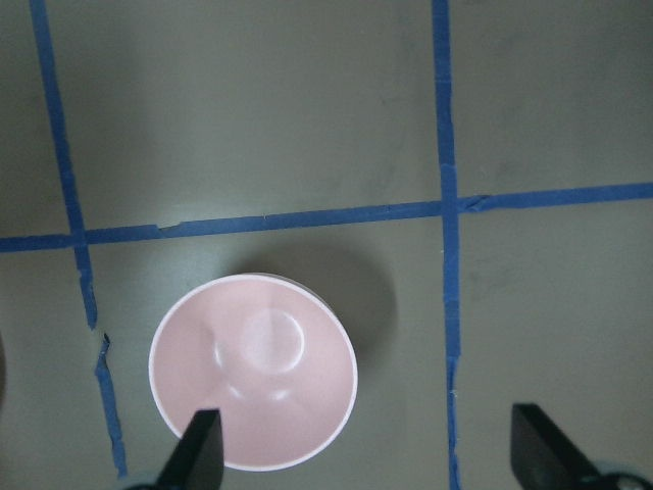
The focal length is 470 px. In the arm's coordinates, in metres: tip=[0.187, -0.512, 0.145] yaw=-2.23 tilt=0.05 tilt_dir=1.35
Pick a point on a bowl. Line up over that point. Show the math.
Bowl: at (250, 346)
Where the gripper would land: (358, 305)
Gap right in the picture: about -0.073 m
Gap up in the picture: about -0.027 m
Picture right, in the arm's axes = (cos(yaw), sin(yaw)) = (cos(-2.23), sin(-2.23)) = (-0.612, -0.790)
Picture up, in the arm's axes = (-sin(yaw), cos(yaw)) = (0.790, -0.612)
Move = gap right * picture right + gap up * picture up = -0.073 * (-0.612, -0.790) + (-0.027) * (0.790, -0.612) = (0.023, 0.074) m
Goal = tip + move = (0.187, -0.512) + (0.023, 0.074) = (0.210, -0.438) m
Distance to move = sqrt(0.023^2 + 0.074^2) = 0.077 m
Lined up before the move (within 0.02 m)? 0.077 >= 0.02, so no
